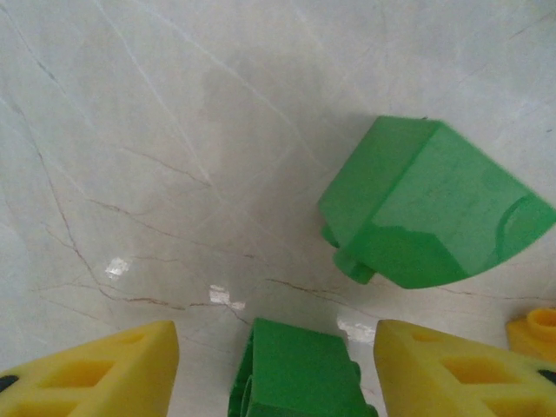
Quick one: fingertip distance to the small green brick at (296, 373)? [cm]
Answer:
1.1
What's the spacing between the jaw tips and the larger green brick at (434, 204)? [cm]
Answer:
5.6
